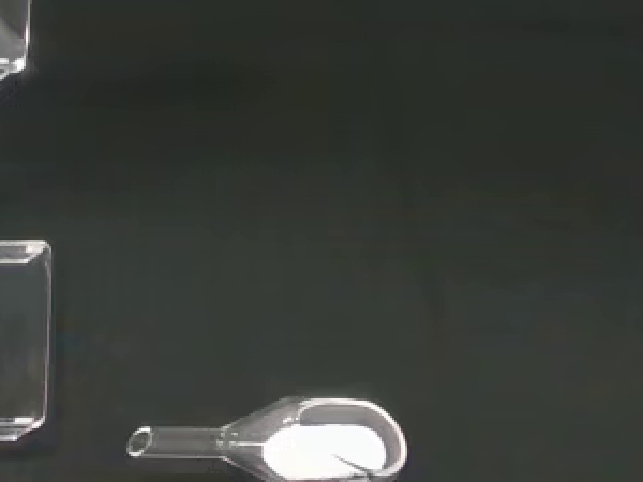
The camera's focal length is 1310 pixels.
### What is the true 3D distance from the surface at (125, 168) to the surface at (256, 290)? Give it in centimetres.
about 9.3 cm

### What distance separates the surface at (146, 339) from the camera? Give it in centimetres.
about 54.9 cm

### Give me the direct distance from the surface at (453, 416) to the surface at (294, 292). Give it in centimetres.
about 8.6 cm

### Guess how far the surface at (256, 290) is from the lens. Give it in centimetres.
about 57.4 cm

### Let me check the distance from the surface at (346, 262) to the surface at (146, 339). Give it in centimetres.
about 10.0 cm

### What's the z-distance of the surface at (346, 262) from the camera? Give it in centimetres.
about 59.2 cm

### Does the surface at (294, 292) sit beyond the 72 cm mark from the camera? Return a boolean.
false

